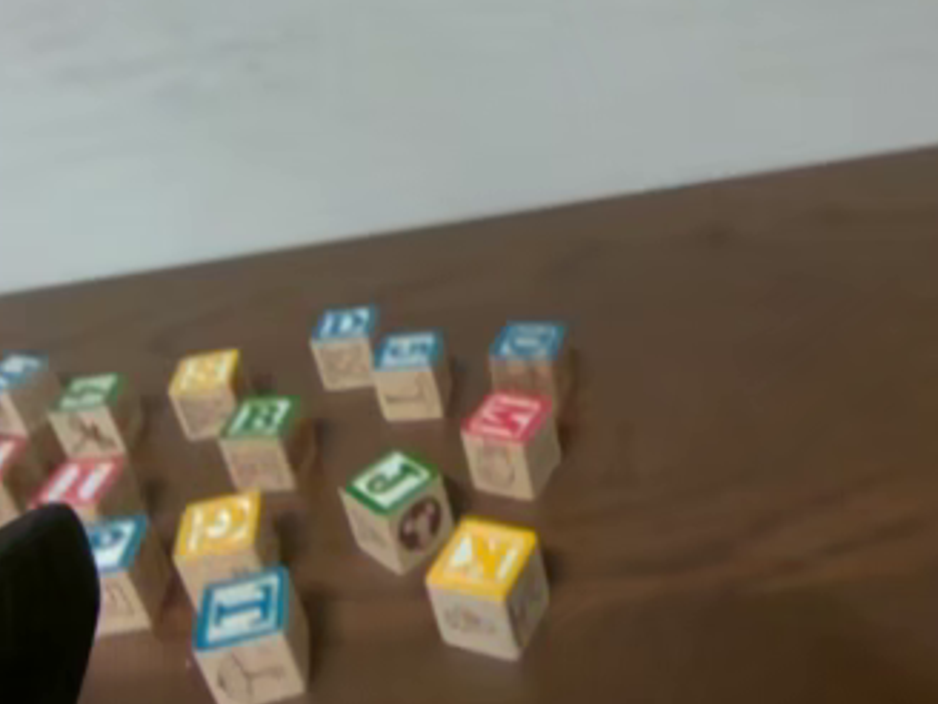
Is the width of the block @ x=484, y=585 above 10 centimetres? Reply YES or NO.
NO
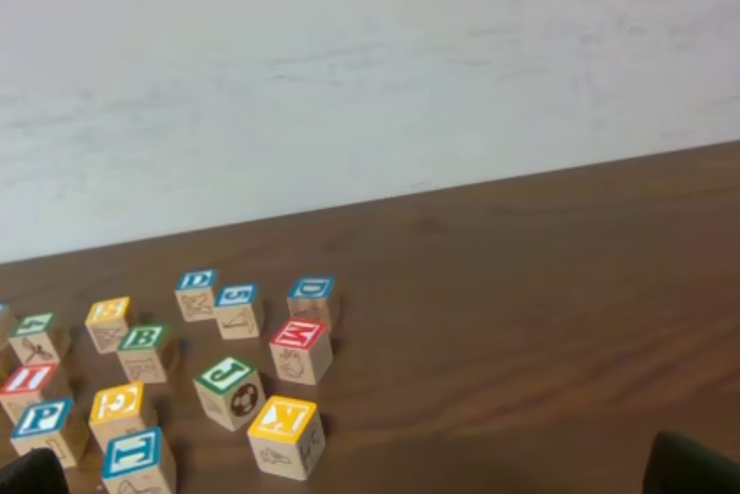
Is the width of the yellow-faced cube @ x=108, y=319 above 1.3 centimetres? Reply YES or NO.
YES
